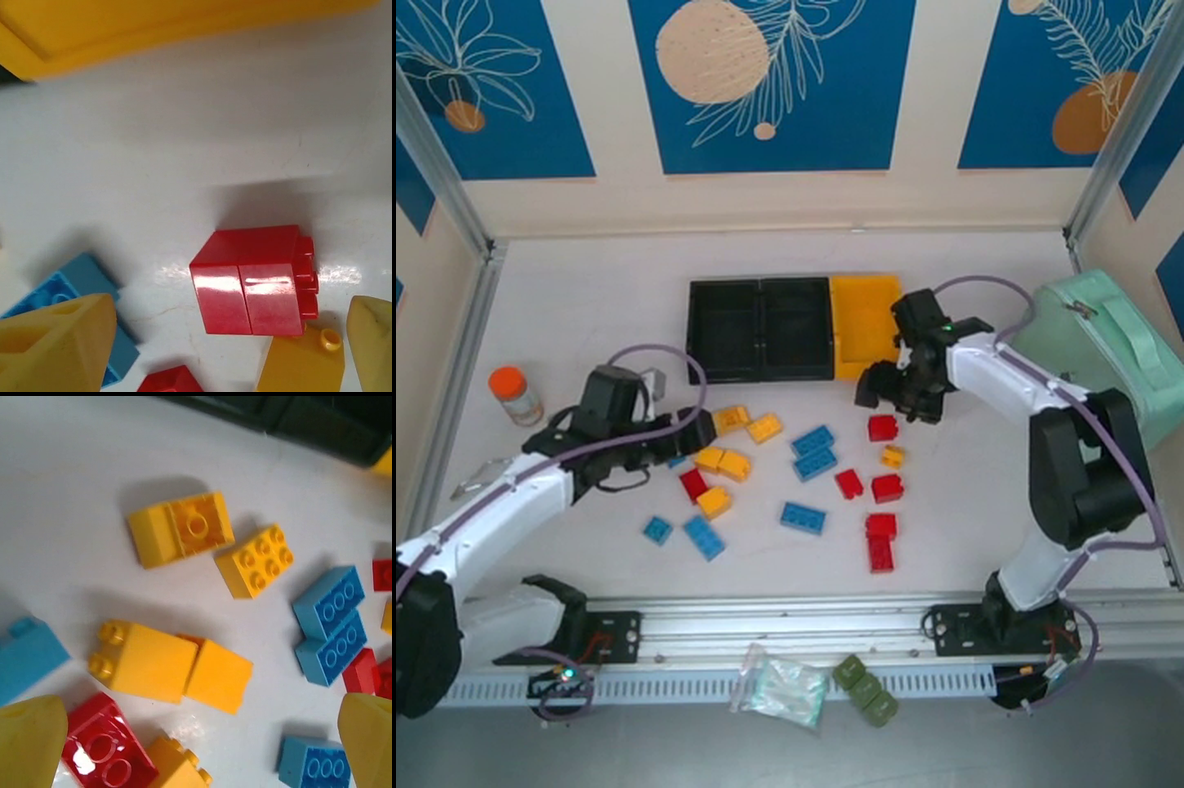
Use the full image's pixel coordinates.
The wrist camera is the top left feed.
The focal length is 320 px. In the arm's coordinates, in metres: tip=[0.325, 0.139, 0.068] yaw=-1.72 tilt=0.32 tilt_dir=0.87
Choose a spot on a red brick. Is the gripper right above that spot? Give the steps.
Red brick: at (253, 278)
Where the gripper would land: (247, 274)
Offset right in the image ≈ 0.001 m
Offset up in the image ≈ -0.001 m
Image right, in the arm's axes = (cos(yaw), sin(yaw)) = (cos(-1.72), sin(-1.72)) = (-0.149, -0.989)
Image up, in the arm's axes = (-sin(yaw), cos(yaw)) = (0.989, -0.149)
Move = offset right * image right + offset up * image up = 0.001 * (-0.149, -0.989) + (-0.001) * (0.989, -0.149) = (-0.001, -0.001) m
Target = tip + move = (0.325, 0.139) + (-0.001, -0.001) = (0.324, 0.138) m
Distance to move = sqrt((-0.001)^2 + (-0.001)^2) = 0.001 m
Lined up (within 0.02 m)? 0.001 < 0.02, so yes
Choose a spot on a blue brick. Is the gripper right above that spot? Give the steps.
Blue brick: at (90, 276)
Where the gripper would land: (247, 274)
Offset right in the image ≈ -0.087 m
Offset up in the image ≈ -0.027 m
Image right, in the arm's axes = (cos(yaw), sin(yaw)) = (cos(-1.72), sin(-1.72)) = (-0.149, -0.989)
Image up, in the arm's axes = (-sin(yaw), cos(yaw)) = (0.989, -0.149)
Move = offset right * image right + offset up * image up = -0.087 * (-0.149, -0.989) + (-0.027) * (0.989, -0.149) = (-0.014, 0.090) m
Target = tip + move = (0.325, 0.139) + (-0.014, 0.090) = (0.311, 0.229) m
Distance to move = sqrt((-0.014)^2 + 0.090^2) = 0.091 m
Lined up (within 0.02 m)? 0.091 >= 0.02, so no
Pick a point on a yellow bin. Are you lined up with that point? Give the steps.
Yellow bin: at (171, 24)
Where the gripper would land: (247, 274)
Offset right in the image ≈ -0.024 m
Offset up in the image ≈ 0.080 m
Image right, in the arm's axes = (cos(yaw), sin(yaw)) = (cos(-1.72), sin(-1.72)) = (-0.149, -0.989)
Image up, in the arm's axes = (-sin(yaw), cos(yaw)) = (0.989, -0.149)
Move = offset right * image right + offset up * image up = -0.024 * (-0.149, -0.989) + 0.080 * (0.989, -0.149) = (0.083, 0.012) m
Target = tip + move = (0.325, 0.139) + (0.083, 0.012) = (0.408, 0.151) m
Distance to move = sqrt(0.083^2 + 0.012^2) = 0.084 m
Lined up (within 0.02 m)? 0.084 >= 0.02, so no
